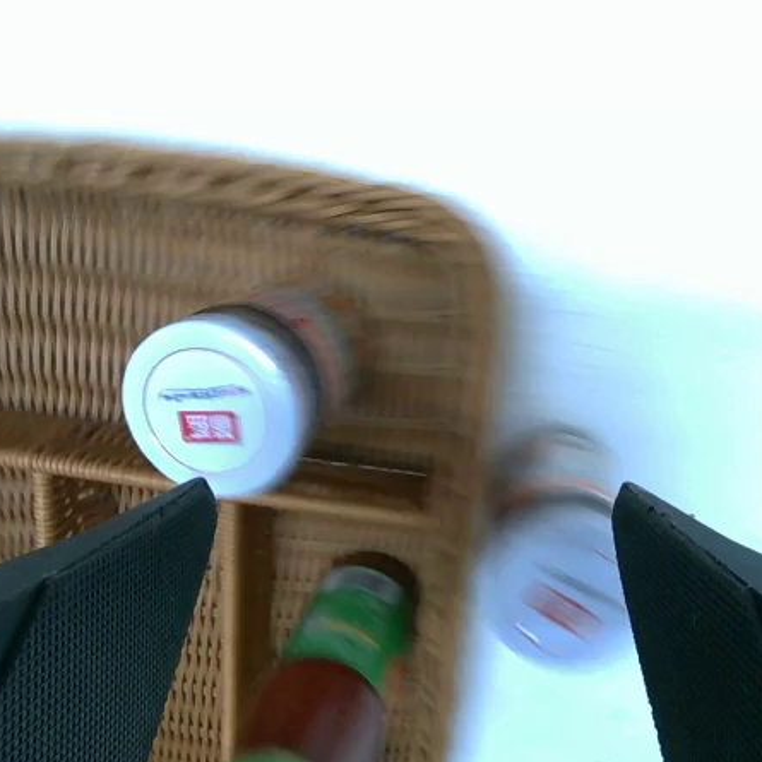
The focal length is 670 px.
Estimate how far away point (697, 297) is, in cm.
28.9
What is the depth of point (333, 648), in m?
0.267
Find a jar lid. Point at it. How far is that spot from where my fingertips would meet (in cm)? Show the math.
Where the fingertips would meet: at (412, 495), depth ~ 14.9 cm
Jar lid: at (221, 403), depth ~ 21.3 cm
Ahead = object depth - fingertip depth = 21.3 - 14.9 = 6.4 cm
Right of the fingertips ~ -6.3 cm
Down from the fingertips ~ -2.2 cm
Distance = sqrt(ahead**2 + right**2 + down**2) = sqrt(6.4**2 + (-6.3)**2 + (-2.2)**2) = 9.2 cm
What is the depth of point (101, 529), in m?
0.112
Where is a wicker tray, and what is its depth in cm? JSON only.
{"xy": [41, 255], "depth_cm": 30.2}
